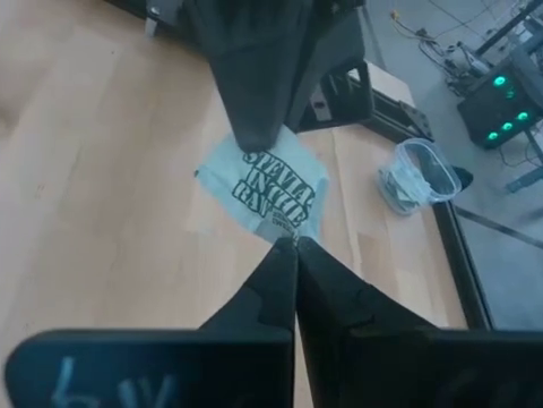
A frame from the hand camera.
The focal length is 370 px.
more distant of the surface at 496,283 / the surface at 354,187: surface at 496,283
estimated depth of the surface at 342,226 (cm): 39.8
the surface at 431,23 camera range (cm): 376.8
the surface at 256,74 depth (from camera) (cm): 12.2
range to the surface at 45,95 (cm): 29.2
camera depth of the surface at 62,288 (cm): 22.8
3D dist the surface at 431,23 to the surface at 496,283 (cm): 286.5
